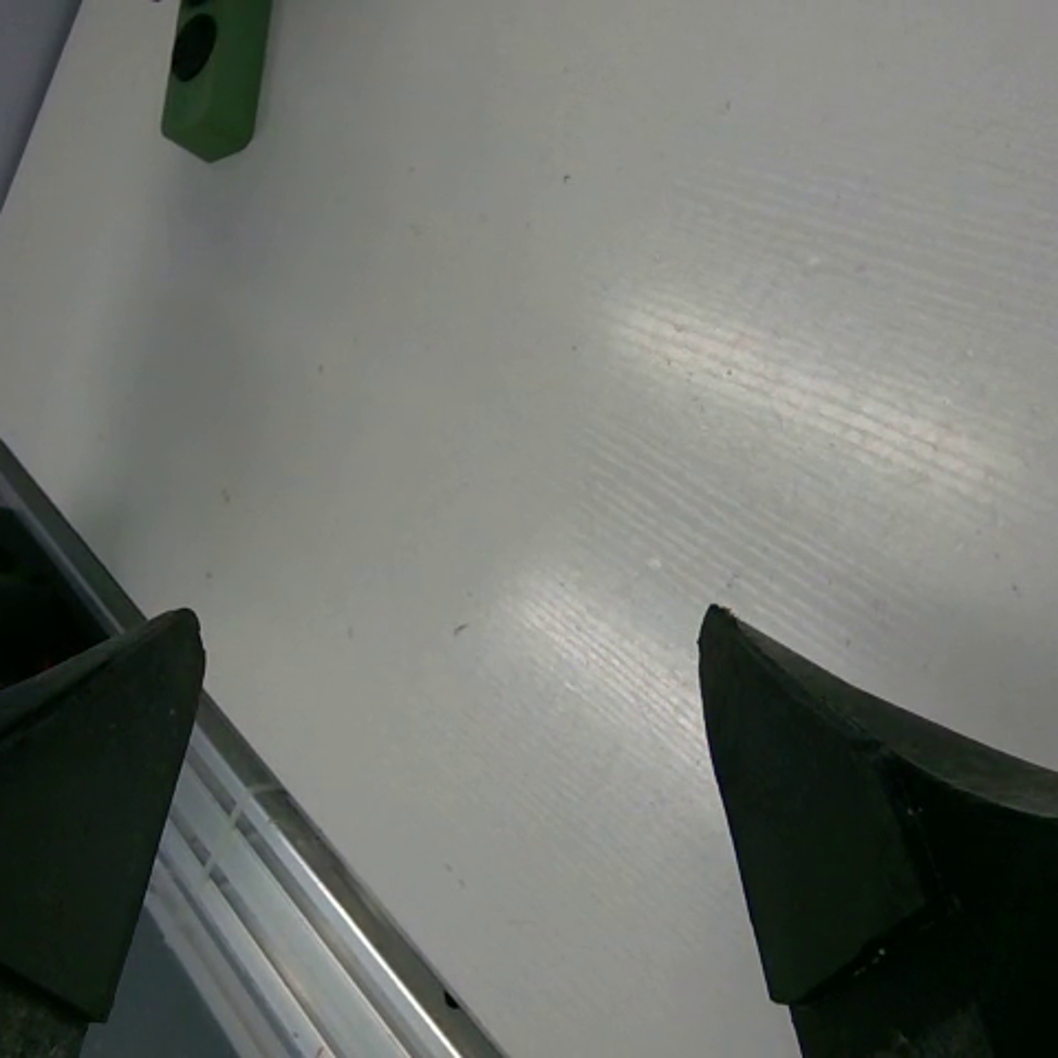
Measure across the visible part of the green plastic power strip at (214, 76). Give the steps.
Actual size ~ 4.9 cm
Opposite edges: (171, 71), (261, 83)
Apparent size = sqrt((261 - 171)**2 + (83 - 71)**2) = 91 px
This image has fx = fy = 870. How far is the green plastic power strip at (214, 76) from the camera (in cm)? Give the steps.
Depth = focal length * actual size / apparent size = 870 * 4.9 / 91 = 46.8 cm
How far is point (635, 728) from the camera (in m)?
0.283
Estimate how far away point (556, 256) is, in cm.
33.1
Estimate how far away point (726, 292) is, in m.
0.286
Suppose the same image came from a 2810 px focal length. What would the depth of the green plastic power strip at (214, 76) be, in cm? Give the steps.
Depth = focal length * actual size / apparent size = 2810 * 4.9 / 91 = 151.3 cm
